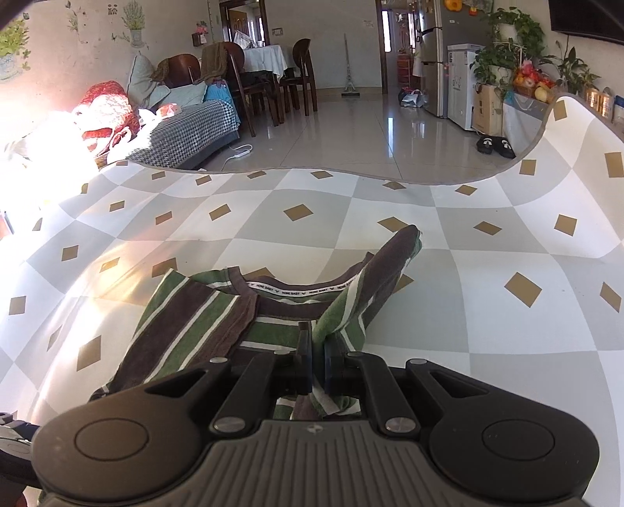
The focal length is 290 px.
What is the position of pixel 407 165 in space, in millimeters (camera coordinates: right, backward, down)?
(528, -1499, -593)

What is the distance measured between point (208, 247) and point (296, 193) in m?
0.224

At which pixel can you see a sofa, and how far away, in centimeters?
(183, 121), 136.3 centimeters

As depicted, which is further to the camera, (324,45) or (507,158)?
(324,45)

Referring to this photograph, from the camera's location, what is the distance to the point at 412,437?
0.174 ft

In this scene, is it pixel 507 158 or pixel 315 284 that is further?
pixel 507 158

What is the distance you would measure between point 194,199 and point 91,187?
0.371 meters

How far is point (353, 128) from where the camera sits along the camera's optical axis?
219.7cm

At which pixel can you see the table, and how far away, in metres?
[351, 233], 0.476 metres

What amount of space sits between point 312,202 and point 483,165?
135.9 centimetres

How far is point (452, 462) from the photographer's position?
0.042 metres

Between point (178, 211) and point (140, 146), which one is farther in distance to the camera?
point (140, 146)

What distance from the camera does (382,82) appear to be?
3.797m

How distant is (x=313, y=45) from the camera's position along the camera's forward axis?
349.8 centimetres

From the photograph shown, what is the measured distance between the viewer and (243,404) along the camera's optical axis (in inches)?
2.53

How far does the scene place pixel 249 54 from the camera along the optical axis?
6.363 feet

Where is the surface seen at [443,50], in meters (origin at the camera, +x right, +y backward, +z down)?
(1.179, -1.863, -2.001)

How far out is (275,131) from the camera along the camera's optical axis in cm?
222.4

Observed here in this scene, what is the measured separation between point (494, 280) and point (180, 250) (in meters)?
0.495
